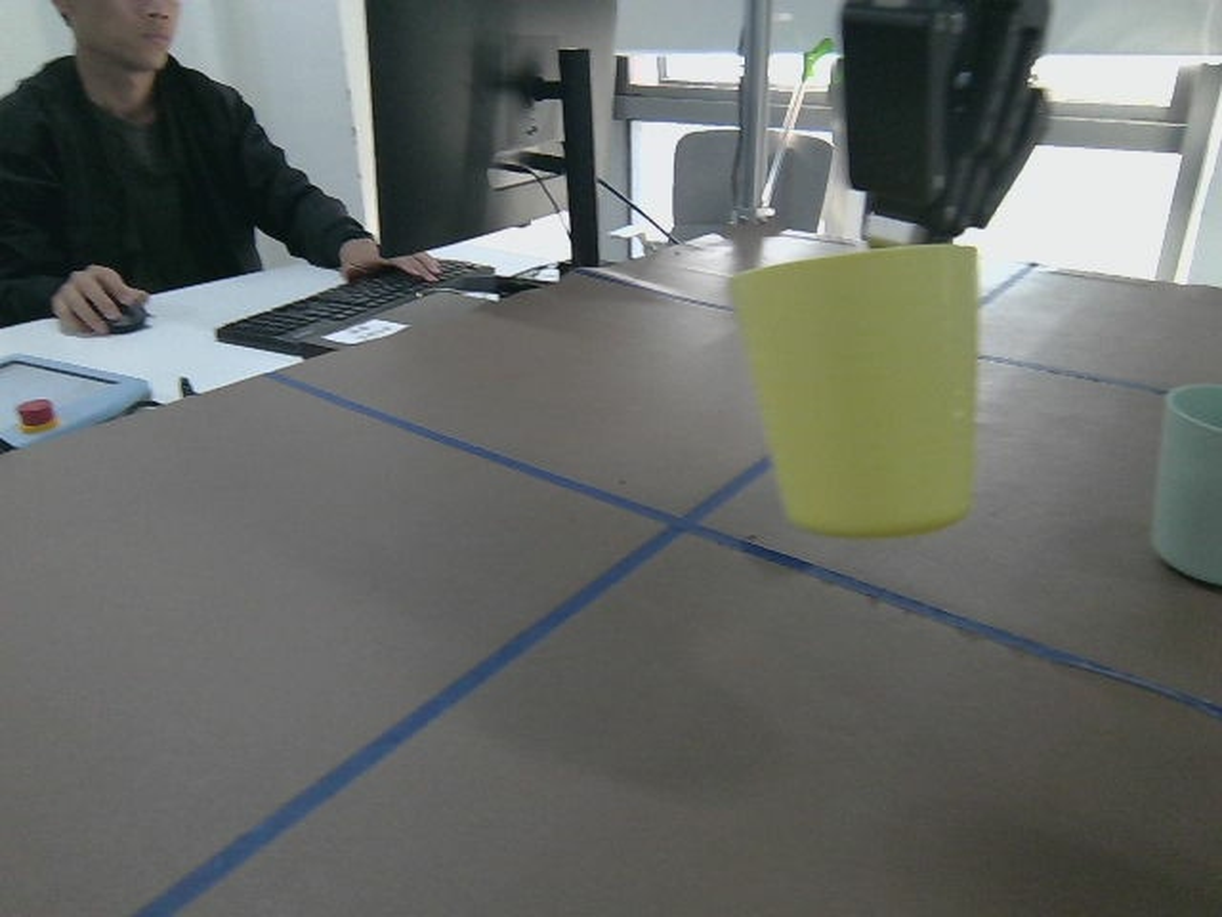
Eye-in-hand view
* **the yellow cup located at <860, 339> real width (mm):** 70
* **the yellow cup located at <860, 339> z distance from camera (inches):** 11
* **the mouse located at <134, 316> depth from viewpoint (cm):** 97
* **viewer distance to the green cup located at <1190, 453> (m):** 0.42
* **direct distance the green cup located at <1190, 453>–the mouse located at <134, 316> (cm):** 99
